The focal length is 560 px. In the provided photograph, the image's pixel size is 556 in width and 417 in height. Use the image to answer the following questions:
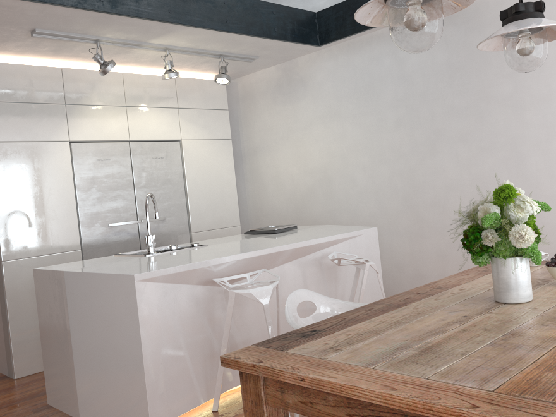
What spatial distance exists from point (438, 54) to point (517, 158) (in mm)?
1033

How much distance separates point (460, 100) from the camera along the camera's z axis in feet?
14.1

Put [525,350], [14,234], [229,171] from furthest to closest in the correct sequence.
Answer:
[229,171]
[14,234]
[525,350]

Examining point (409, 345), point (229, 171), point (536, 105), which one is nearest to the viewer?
point (409, 345)

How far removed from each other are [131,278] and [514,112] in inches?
114

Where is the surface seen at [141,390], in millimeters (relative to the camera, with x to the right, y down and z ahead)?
(-711, 951, 2926)

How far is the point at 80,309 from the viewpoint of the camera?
10.1 feet

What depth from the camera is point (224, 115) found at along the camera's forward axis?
5.84 m

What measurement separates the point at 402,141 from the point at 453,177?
0.55 metres

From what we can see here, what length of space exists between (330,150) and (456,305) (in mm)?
3317

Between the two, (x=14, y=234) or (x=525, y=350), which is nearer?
(x=525, y=350)

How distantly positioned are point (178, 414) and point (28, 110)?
276 centimetres

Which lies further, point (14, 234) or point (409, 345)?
point (14, 234)

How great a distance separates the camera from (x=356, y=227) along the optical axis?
4438 millimetres

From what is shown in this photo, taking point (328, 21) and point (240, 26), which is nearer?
point (240, 26)

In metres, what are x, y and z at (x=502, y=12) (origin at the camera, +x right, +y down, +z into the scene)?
(0.94, -0.82, 2.34)

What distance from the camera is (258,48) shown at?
4949 millimetres

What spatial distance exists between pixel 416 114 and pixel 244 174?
87.4 inches

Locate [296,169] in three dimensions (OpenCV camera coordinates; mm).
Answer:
(186, -395, 5608)

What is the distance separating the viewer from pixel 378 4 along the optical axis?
1795 mm

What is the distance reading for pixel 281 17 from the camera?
15.6 ft

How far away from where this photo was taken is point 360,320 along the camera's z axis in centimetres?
201

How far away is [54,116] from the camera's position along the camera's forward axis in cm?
458
